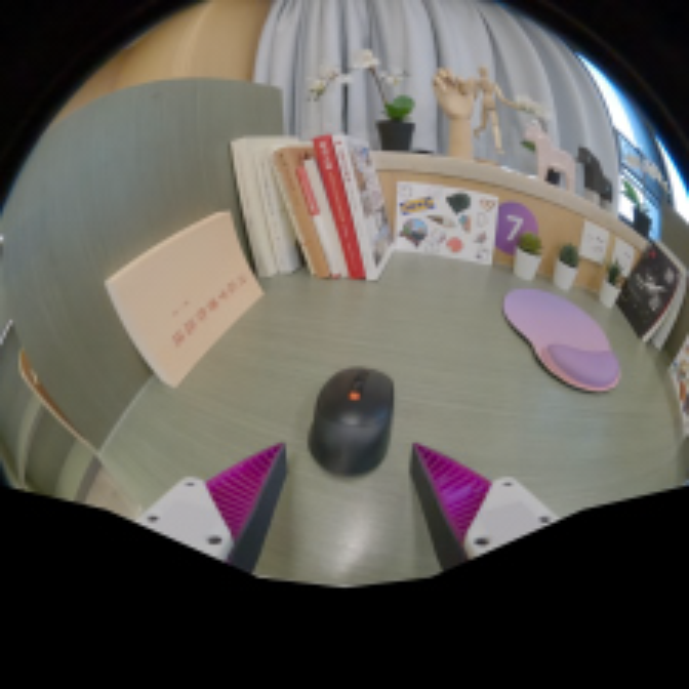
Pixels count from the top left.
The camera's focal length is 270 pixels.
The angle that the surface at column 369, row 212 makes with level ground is 77°.
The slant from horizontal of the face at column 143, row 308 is 75°.
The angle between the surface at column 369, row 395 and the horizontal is 16°.
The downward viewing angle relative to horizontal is 41°.
